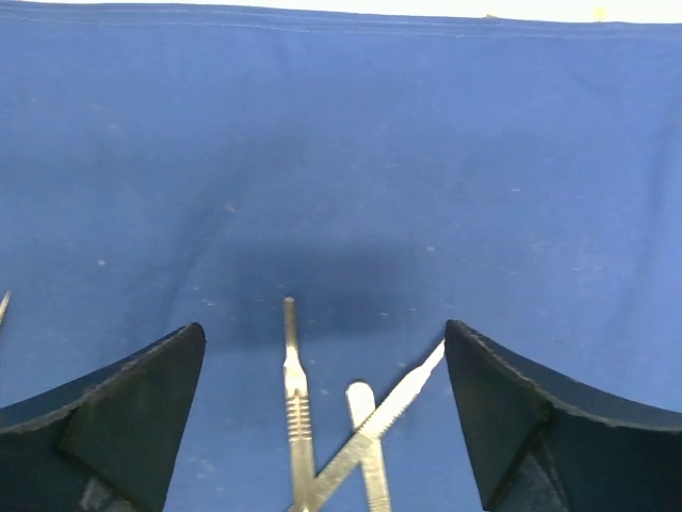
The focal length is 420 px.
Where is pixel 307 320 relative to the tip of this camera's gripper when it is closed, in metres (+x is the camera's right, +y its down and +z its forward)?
(-0.010, 0.002, 0.033)

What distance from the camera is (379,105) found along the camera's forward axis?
174 mm

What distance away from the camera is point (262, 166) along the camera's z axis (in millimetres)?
170

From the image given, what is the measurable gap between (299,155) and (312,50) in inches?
1.64

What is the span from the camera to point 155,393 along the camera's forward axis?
0.354 feet

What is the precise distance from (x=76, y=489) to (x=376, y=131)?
0.151 m

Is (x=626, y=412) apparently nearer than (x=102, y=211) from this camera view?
Yes

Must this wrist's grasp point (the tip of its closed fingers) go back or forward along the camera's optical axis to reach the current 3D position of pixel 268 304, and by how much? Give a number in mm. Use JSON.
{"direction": "forward", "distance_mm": 30}

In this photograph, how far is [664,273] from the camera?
20.6cm

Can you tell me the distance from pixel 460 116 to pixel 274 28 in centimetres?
8.5

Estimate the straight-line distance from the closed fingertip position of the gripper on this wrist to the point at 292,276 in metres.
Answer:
0.037

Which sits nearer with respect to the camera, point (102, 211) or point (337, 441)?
point (102, 211)

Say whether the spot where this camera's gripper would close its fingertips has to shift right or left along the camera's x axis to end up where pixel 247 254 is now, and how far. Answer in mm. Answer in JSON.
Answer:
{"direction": "left", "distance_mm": 34}

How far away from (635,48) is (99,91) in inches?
9.07

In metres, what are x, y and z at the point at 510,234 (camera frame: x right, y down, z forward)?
(0.075, -0.012, 0.191)

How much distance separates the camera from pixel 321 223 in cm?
17.7

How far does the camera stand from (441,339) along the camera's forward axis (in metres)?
0.193

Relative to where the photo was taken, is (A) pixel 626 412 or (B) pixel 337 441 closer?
(A) pixel 626 412

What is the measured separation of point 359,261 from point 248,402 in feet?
0.259

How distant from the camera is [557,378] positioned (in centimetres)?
9.1

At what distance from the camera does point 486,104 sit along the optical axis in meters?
0.180

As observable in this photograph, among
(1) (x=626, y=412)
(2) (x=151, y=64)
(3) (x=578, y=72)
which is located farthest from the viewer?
(3) (x=578, y=72)

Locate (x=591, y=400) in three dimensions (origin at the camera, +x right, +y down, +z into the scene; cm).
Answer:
(4.6, 2.6, 7.7)

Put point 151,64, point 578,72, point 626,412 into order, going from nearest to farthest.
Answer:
1. point 626,412
2. point 151,64
3. point 578,72

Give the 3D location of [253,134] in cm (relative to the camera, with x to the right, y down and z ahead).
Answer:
(-3.8, -5.0, 16.7)

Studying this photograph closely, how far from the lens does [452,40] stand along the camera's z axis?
0.174m

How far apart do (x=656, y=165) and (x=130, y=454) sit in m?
0.241
